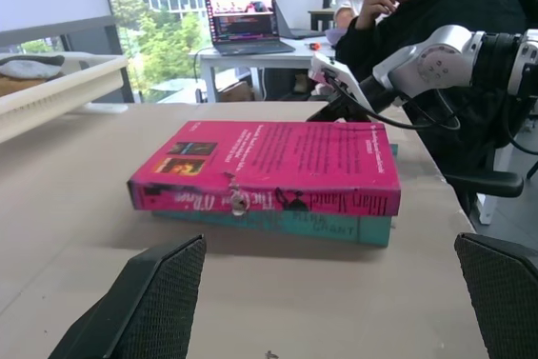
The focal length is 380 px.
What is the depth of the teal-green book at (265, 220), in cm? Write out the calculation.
Actual size ≈ 22.1 cm
Opposite edges: (155, 211), (390, 232)
Size in the image = √((390 − 155)² + (232 − 211)²) = 236 px
Distance = focal length × actual size / size in the image = 380 × 22.1 / 236 = 35.6 cm
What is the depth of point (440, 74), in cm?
41.5
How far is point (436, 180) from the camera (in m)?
0.415
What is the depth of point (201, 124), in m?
0.439
